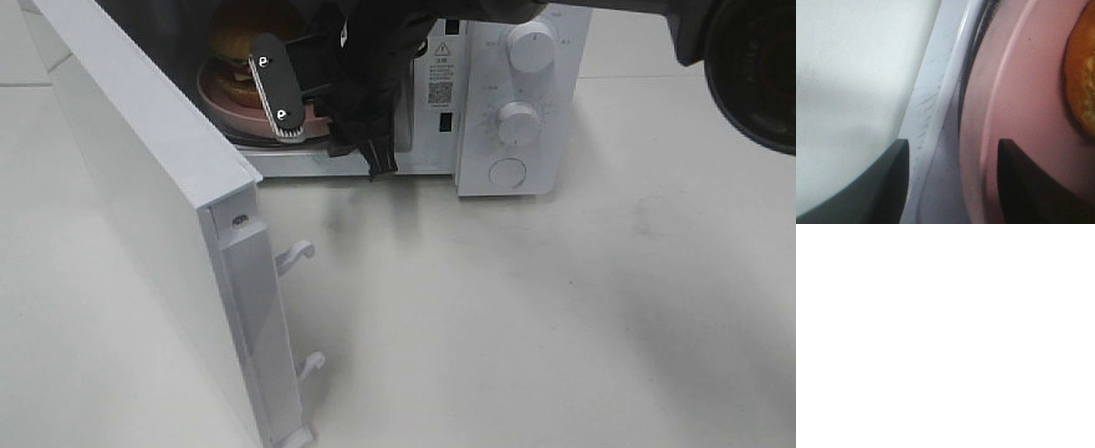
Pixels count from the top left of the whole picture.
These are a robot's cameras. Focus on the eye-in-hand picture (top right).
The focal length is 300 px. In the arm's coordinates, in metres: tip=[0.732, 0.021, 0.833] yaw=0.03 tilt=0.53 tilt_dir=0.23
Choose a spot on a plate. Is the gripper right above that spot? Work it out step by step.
Plate: at (1026, 100)
Going straight down, the gripper lands at: (955, 159)
Offset right in the picture: about 0.059 m
Offset up in the picture: about 0.008 m
Picture right, in the arm's axes = (cos(yaw), sin(yaw)) = (cos(0.03), sin(0.03)) = (1.000, 0.030)
Picture up, in the arm's axes = (-sin(yaw), cos(yaw)) = (-0.030, 1.000)
Move = offset right * picture right + offset up * picture up = 0.059 * (1.000, 0.030) + 0.008 * (-0.030, 1.000) = (0.059, 0.010) m
New position = tip + move = (0.732, 0.021) + (0.059, 0.010) = (0.791, 0.031) m
Distance to move = sqrt(0.059^2 + 0.010^2) = 0.060 m
Lined up (within 0.02 m)? 0.060 >= 0.02, so no
